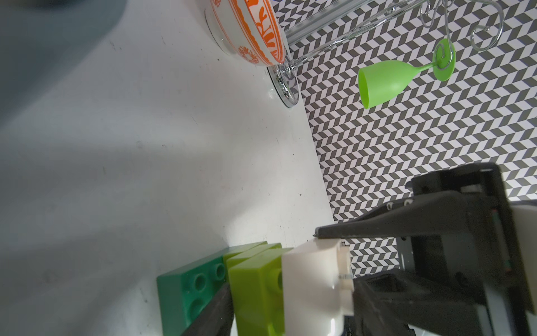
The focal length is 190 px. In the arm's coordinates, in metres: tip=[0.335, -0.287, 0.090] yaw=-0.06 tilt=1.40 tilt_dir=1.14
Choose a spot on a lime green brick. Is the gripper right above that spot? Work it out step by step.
Lime green brick: at (256, 275)
Going straight down, the gripper lands at: (187, 299)
Gap right in the picture: about -0.024 m (as if seen from straight overhead; perspective puts the point's pixel right of the landing spot)
Gap up in the picture: about 0.000 m
Picture right, in the arm's axes = (cos(yaw), sin(yaw)) = (cos(-0.06), sin(-0.06)) = (0.998, -0.060)
Picture up, in the arm's axes = (-sin(yaw), cos(yaw)) = (0.060, 0.998)
Move = gap right * picture right + gap up * picture up = -0.024 * (0.998, -0.060) + 0.000 * (0.060, 0.998) = (-0.024, 0.001) m
Goal = tip + move = (0.335, -0.287) + (-0.024, 0.001) = (0.311, -0.286) m
Distance to move = sqrt((-0.024)^2 + 0.001^2) = 0.024 m
Lined up (within 0.02 m)? 0.024 >= 0.02, so no
